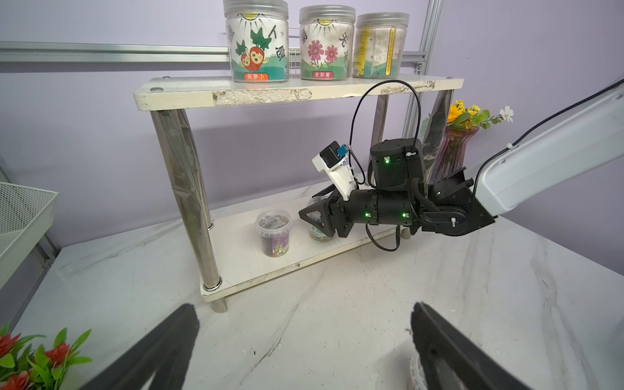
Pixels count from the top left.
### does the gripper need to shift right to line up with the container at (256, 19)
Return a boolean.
False

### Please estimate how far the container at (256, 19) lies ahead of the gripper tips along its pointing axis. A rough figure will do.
26 centimeters.

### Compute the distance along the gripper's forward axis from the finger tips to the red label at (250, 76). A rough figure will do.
26 centimeters.

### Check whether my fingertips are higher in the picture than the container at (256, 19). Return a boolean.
False.

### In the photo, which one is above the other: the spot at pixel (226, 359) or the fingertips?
The fingertips.

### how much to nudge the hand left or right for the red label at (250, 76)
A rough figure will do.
7 centimeters left.

